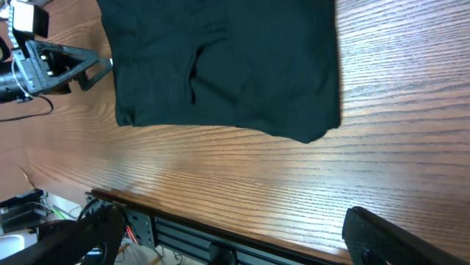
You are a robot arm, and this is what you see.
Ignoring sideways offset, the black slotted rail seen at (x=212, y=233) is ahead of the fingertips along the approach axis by 193 millimetres.
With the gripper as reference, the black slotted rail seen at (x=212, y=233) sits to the left.
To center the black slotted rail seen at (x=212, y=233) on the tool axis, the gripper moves 32 millimetres to the left and 221 millimetres down.
